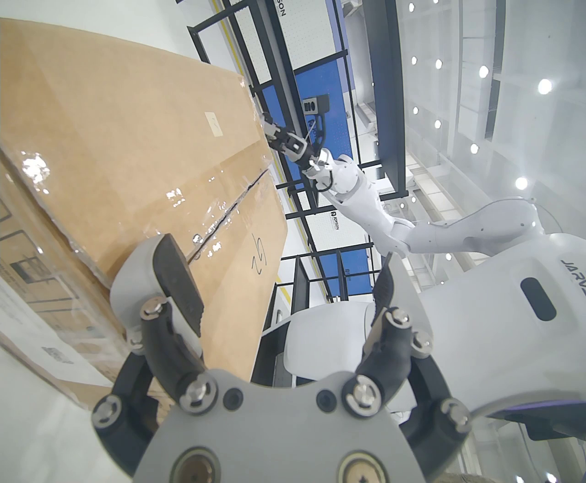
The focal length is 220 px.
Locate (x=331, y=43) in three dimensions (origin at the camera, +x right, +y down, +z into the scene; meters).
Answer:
(0.536, -2.104, 2.170)

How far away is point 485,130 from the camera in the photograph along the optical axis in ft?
13.433

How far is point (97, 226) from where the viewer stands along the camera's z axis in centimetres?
9.1

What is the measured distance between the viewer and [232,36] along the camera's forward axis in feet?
7.484

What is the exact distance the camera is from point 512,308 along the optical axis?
0.971ft

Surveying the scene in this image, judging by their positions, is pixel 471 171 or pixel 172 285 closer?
pixel 172 285

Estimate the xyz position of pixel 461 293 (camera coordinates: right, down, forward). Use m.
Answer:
(0.315, 0.084, 0.368)

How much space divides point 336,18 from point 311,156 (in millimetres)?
2610

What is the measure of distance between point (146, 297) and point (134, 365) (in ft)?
0.084

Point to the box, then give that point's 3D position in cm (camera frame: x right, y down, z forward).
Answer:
[113,137], at (-8.1, -5.3, 10.3)

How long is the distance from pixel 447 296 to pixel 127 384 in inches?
18.62

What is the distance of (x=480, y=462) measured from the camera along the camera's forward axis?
2808 mm

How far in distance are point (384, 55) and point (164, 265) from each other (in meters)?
0.871

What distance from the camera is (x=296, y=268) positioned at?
171.1 cm

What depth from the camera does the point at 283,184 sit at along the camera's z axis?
1.252 m

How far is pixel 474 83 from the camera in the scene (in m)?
3.952

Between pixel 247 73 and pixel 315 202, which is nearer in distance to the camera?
pixel 315 202

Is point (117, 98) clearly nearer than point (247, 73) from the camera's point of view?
Yes
